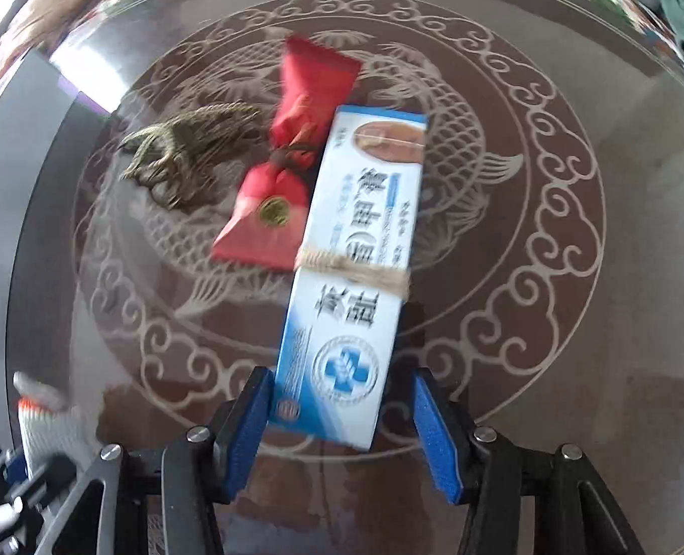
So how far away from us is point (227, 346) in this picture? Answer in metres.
Approximately 0.15 metres.
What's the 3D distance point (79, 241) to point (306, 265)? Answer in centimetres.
Approximately 21 centimetres.
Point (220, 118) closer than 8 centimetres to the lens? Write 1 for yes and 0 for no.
0
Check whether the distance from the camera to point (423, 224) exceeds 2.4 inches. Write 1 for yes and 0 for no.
1
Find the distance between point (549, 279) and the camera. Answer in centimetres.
Approximately 14 centimetres.
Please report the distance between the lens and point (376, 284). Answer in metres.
Approximately 0.11 metres.
